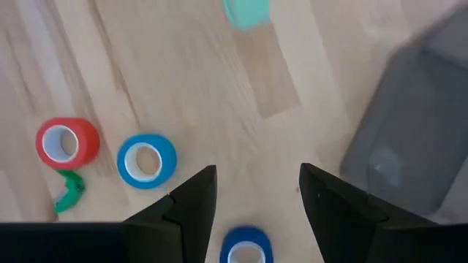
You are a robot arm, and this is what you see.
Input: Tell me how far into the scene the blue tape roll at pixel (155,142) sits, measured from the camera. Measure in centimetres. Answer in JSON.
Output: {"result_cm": 26.3}
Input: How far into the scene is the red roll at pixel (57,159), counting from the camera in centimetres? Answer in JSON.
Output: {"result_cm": 26.6}
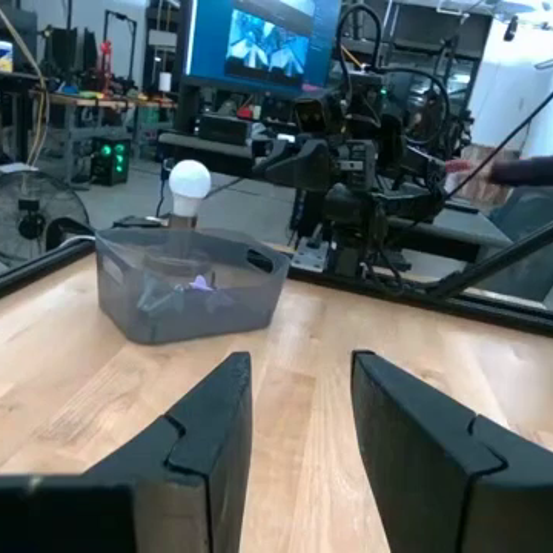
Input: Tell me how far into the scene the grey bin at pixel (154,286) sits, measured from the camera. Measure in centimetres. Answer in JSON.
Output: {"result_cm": 46.6}
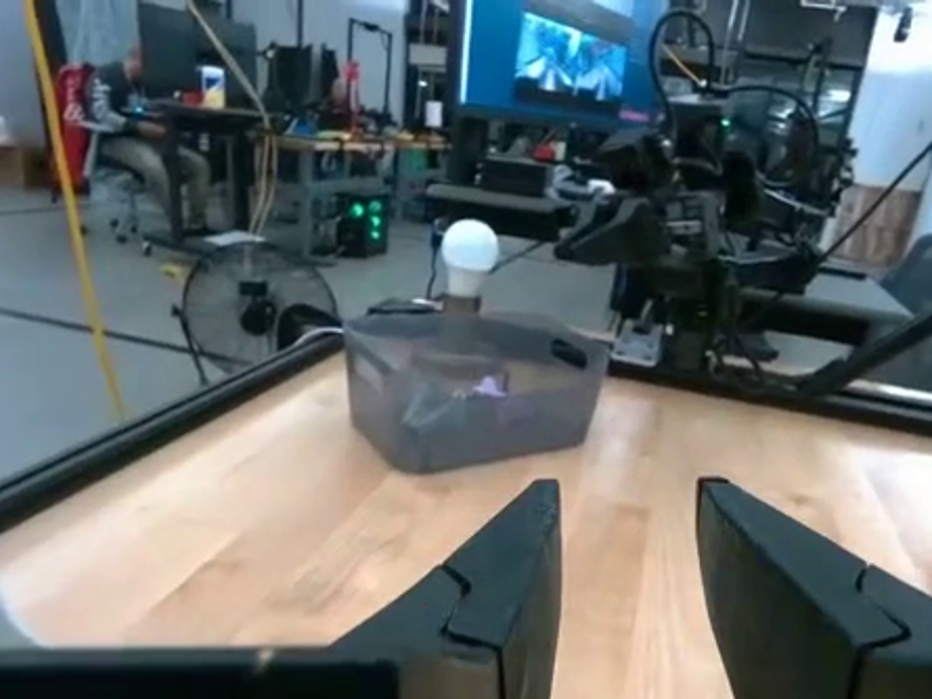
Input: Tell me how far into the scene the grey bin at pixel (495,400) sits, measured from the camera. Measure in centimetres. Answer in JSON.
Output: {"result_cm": 50.1}
